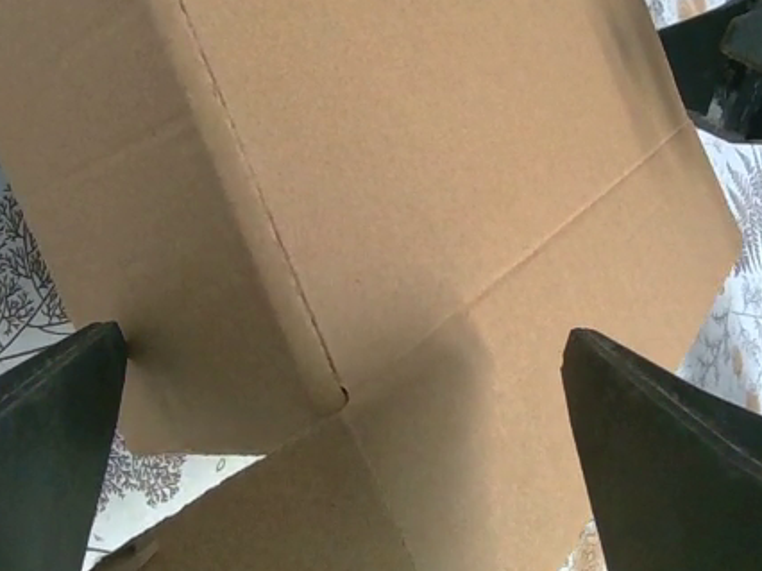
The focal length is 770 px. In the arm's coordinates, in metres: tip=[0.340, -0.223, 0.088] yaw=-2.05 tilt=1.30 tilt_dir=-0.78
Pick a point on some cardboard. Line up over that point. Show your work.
Cardboard: at (290, 9)
Going straight down, the gripper lands at: (348, 343)
Gap right in the image ≈ -0.026 m
Gap up in the image ≈ 0.057 m
Image right, in the arm's axes = (cos(yaw), sin(yaw)) = (cos(-2.05), sin(-2.05)) = (-0.461, -0.887)
Image up, in the arm's axes = (-sin(yaw), cos(yaw)) = (0.887, -0.461)
Move = gap right × image right + gap up × image up = -0.026 × (-0.461, -0.887) + 0.057 × (0.887, -0.461) = (0.063, -0.003) m
Goal = tip + move = (0.340, -0.223) + (0.063, -0.003) = (0.403, -0.226) m
Distance to move = √(0.063² + (-0.003)²) = 0.063 m
Lined up to begin with (within 0.02 m)? 0.063 ≥ 0.02, so no
